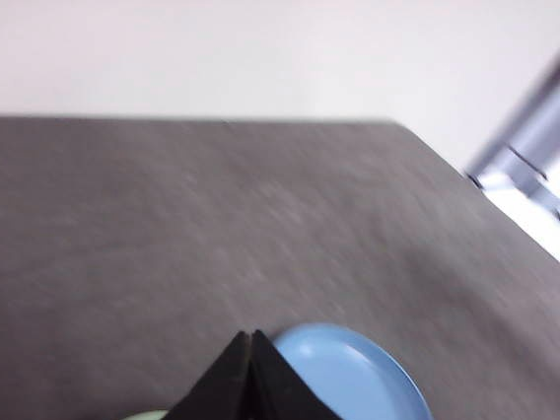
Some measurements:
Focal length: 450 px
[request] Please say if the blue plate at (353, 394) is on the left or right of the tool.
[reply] Right
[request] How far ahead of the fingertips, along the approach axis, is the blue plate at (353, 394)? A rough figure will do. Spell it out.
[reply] Twenty-nine centimetres
